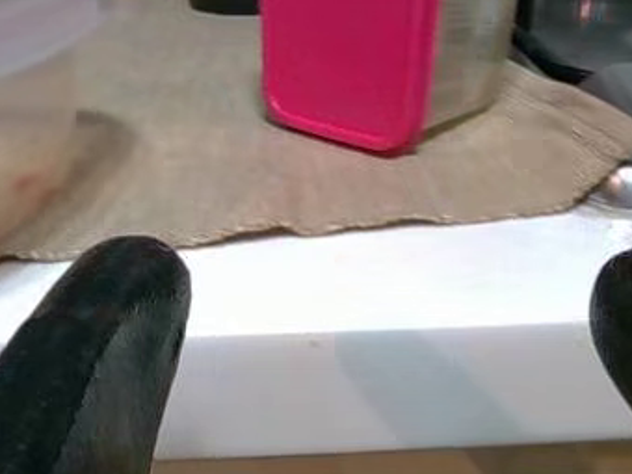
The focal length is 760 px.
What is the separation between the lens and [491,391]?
0.551ft

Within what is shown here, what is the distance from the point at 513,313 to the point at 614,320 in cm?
6.8

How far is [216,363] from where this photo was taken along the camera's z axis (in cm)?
16.3

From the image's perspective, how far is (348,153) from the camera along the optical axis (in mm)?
233

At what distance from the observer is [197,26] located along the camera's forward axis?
15.63 inches

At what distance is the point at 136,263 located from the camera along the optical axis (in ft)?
0.289

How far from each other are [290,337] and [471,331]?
39 mm

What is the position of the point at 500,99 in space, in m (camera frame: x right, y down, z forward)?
(0.064, -0.048, 0.255)

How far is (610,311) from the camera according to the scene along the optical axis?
0.318 ft

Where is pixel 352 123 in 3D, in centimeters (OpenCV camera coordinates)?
(1.1, -3.6, 23.6)

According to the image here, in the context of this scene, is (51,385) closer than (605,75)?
Yes

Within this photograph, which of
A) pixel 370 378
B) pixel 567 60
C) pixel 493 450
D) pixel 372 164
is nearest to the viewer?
pixel 370 378

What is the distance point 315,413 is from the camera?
0.555ft

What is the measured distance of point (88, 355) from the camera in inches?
2.71

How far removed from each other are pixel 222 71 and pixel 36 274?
0.160m

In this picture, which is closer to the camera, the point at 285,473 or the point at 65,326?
the point at 65,326

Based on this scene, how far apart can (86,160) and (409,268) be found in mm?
113

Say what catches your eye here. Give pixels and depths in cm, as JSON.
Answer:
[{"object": "countertop lip", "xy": [354, 324], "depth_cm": 16.2}]
